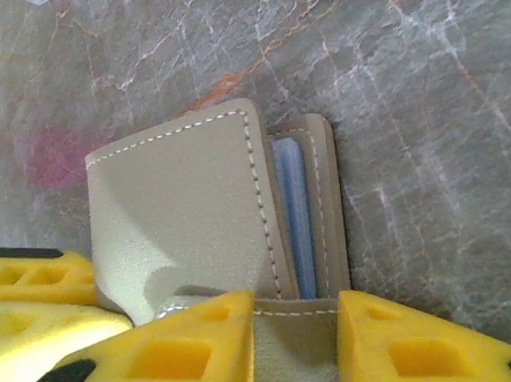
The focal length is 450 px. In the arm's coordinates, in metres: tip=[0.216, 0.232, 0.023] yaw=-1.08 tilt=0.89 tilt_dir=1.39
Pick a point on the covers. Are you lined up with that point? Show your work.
Covers: at (178, 206)
Where the gripper would land, going straight down: (301, 312)
Error right in the image ≈ -0.027 m
Error up in the image ≈ 0.021 m
Image right, in the arm's axes = (cos(yaw), sin(yaw)) = (cos(-1.08), sin(-1.08)) = (0.471, -0.882)
Image up, in the arm's axes = (-sin(yaw), cos(yaw)) = (0.882, 0.471)
Move = error right * image right + error up * image up = -0.027 * (0.471, -0.882) + 0.021 * (0.882, 0.471) = (0.006, 0.034) m
Goal = tip + move = (0.216, 0.232) + (0.006, 0.034) = (0.222, 0.266) m
Length of the move = sqrt(0.006^2 + 0.034^2) = 0.035 m
Lined up (within 0.02 m)? 0.035 >= 0.02, so no
